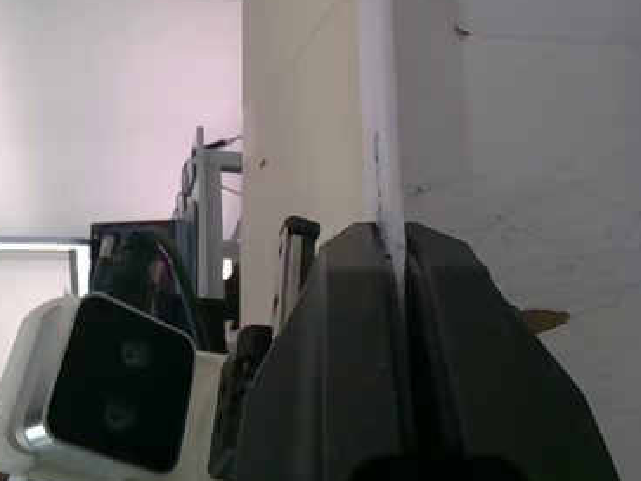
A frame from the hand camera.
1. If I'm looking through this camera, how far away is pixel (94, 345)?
Maybe 0.184 meters.
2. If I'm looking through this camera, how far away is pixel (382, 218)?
Maybe 0.086 meters.
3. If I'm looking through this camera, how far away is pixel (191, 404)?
Maybe 0.202 meters.
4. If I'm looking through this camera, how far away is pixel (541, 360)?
Maybe 0.069 meters.
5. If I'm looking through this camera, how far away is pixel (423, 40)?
Maybe 0.146 meters.
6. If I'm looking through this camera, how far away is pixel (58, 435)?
Maybe 0.167 meters.
